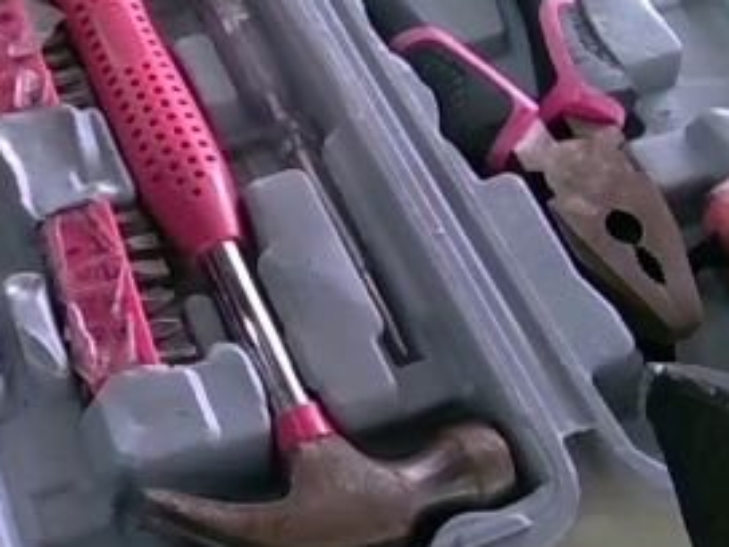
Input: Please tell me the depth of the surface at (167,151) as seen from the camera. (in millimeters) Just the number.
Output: 250
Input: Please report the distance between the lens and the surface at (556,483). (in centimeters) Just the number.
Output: 21.3
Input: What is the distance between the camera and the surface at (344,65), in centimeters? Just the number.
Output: 26.5
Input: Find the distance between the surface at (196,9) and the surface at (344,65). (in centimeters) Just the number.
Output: 4.9
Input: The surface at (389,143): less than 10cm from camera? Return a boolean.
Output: False
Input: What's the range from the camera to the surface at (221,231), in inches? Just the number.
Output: 9.5
